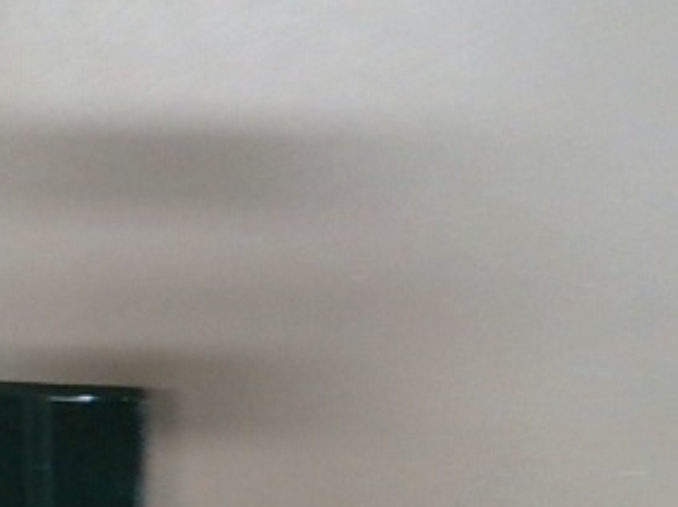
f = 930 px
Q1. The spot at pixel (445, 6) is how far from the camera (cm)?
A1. Roughly 33 centimeters.

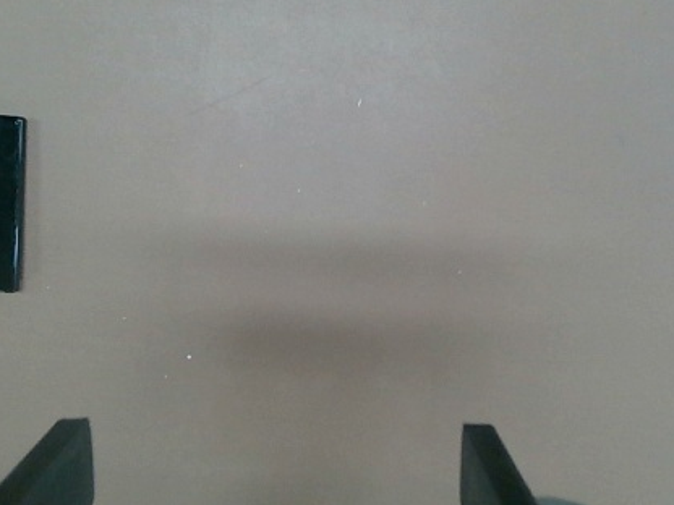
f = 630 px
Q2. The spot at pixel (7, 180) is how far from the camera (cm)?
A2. Roughly 54 centimeters.

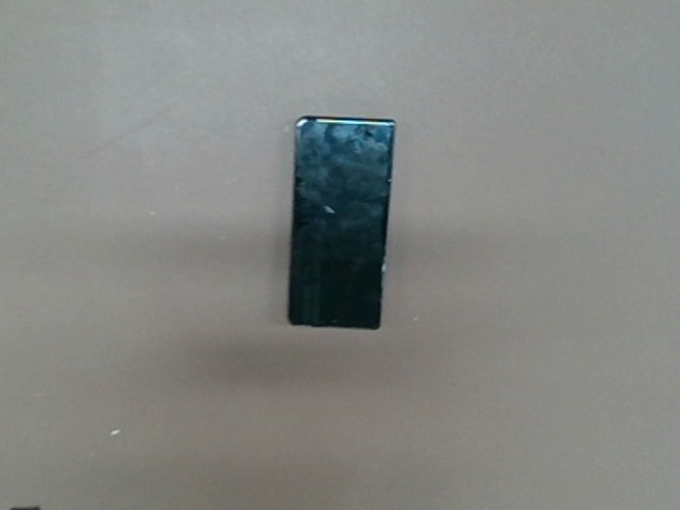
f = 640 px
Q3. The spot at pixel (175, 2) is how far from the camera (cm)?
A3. Roughly 45 centimeters.

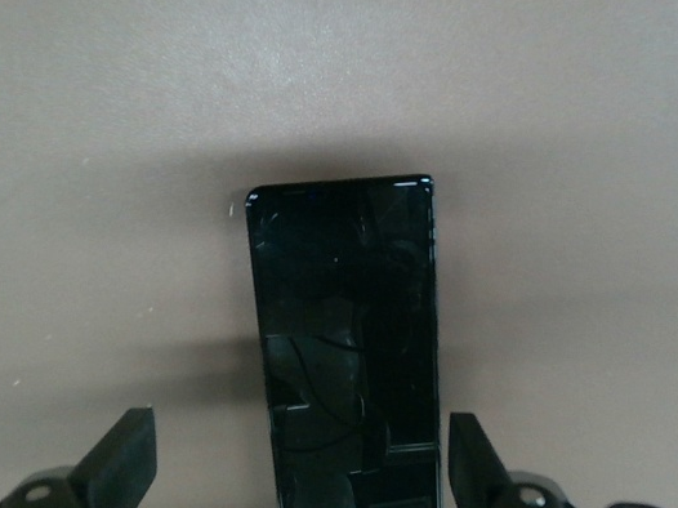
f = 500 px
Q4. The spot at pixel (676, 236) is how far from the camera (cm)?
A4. Roughly 20 centimeters.

